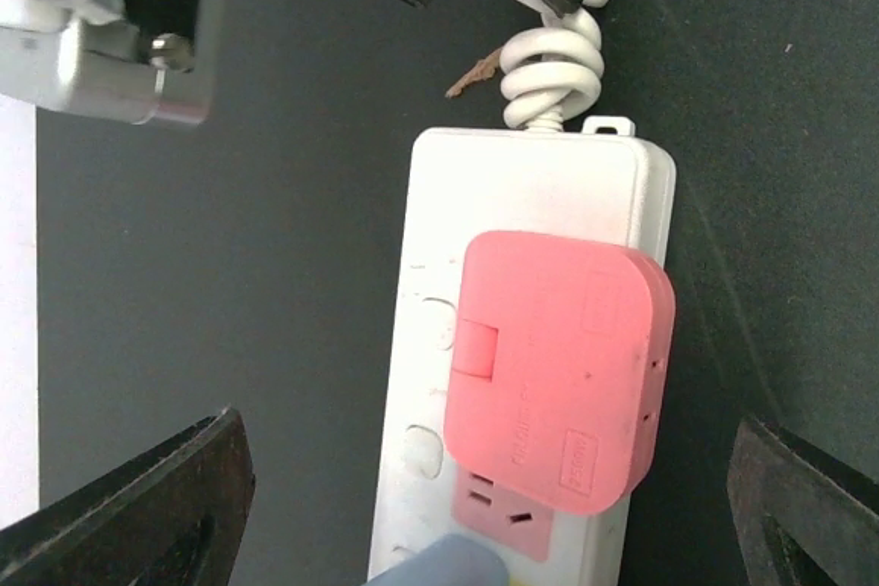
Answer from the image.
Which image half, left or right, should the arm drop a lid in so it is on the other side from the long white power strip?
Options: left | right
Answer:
left
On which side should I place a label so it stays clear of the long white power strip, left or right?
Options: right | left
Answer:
left
